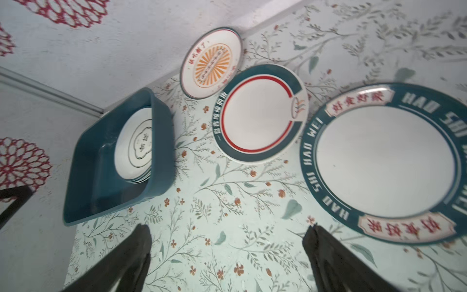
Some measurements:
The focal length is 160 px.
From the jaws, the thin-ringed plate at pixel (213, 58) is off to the left as seen in the photo.
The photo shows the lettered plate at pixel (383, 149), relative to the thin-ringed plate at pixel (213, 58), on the right.
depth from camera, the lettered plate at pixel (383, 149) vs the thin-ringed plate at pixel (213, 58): closer
